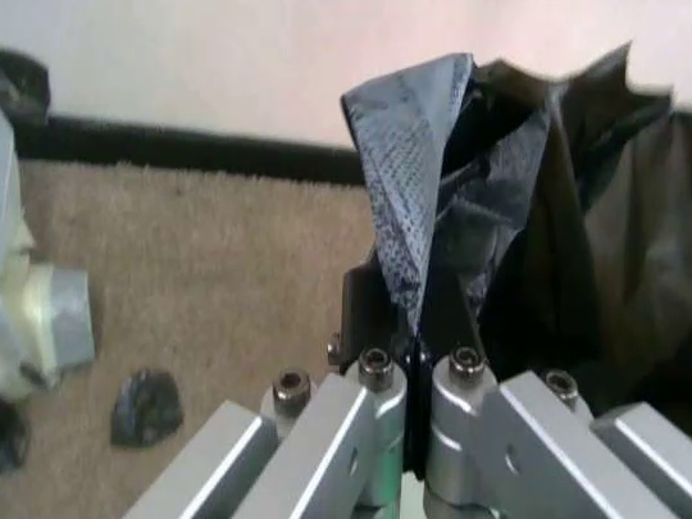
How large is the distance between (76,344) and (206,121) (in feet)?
0.79

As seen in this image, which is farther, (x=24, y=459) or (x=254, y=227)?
(x=254, y=227)

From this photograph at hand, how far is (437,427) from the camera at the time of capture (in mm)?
91

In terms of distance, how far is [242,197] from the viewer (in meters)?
0.56

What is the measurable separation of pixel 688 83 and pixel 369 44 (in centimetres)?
50.8

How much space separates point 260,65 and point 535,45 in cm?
34.9

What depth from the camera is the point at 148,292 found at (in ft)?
1.54

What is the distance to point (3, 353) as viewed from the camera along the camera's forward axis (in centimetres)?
35.4

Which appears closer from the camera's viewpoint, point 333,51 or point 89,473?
point 89,473

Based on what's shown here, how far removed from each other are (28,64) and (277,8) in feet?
0.88

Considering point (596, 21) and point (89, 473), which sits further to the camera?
point (596, 21)

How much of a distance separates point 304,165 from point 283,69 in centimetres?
11.6

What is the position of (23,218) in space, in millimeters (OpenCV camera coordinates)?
(-362, -35, 472)

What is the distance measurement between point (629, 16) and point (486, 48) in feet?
0.64

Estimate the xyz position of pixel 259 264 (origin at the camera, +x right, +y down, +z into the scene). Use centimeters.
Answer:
(-10.8, 0.4, 52.2)

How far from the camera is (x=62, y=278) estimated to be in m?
0.40

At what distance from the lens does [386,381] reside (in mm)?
91

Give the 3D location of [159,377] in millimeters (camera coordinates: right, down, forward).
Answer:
(-190, 90, 428)

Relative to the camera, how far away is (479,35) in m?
0.51

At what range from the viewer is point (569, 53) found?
54.3 centimetres

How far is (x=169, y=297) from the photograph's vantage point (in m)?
0.47
